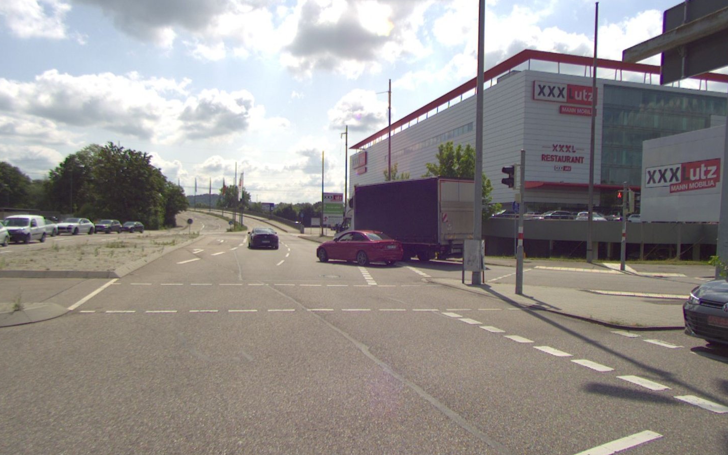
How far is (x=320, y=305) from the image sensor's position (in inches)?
391

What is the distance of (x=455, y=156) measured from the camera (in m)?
36.9

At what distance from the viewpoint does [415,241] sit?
22.7 metres

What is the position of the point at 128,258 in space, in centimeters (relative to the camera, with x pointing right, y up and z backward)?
(-866, -110, -1820)

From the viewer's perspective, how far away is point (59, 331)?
6.91 metres

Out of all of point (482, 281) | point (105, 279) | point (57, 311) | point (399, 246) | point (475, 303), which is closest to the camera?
point (57, 311)

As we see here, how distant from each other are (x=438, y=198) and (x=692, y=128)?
13421 millimetres

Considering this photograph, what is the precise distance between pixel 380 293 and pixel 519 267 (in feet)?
36.9

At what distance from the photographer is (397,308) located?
9.70 meters

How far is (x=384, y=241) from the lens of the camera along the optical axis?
2003 centimetres

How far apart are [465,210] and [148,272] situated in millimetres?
13191

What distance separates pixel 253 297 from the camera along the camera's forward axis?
1075cm

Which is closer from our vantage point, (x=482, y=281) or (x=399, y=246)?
(x=482, y=281)

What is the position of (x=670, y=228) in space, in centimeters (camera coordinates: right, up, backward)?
(1921, -9, -3200)

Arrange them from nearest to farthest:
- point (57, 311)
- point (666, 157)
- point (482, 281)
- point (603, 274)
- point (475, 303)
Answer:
1. point (57, 311)
2. point (475, 303)
3. point (482, 281)
4. point (603, 274)
5. point (666, 157)

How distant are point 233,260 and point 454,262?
9.98 metres

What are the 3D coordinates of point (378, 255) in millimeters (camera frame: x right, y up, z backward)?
(588, -1066, -19853)

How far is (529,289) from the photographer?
13099 mm

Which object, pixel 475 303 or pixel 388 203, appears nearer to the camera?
pixel 475 303

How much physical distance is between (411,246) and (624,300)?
13295 mm

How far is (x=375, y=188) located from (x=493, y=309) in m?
15.6

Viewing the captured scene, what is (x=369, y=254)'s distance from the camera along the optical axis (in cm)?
2005

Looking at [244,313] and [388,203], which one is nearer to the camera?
[244,313]
